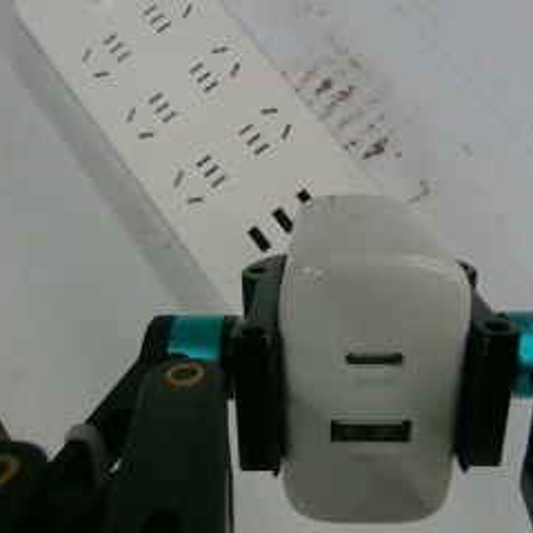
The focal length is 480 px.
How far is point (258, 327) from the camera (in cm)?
8.0
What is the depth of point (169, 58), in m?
0.238
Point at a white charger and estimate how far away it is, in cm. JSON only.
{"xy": [374, 307], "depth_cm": 7.6}
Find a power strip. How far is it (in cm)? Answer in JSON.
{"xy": [229, 152], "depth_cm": 22.8}
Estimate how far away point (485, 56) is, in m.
0.257
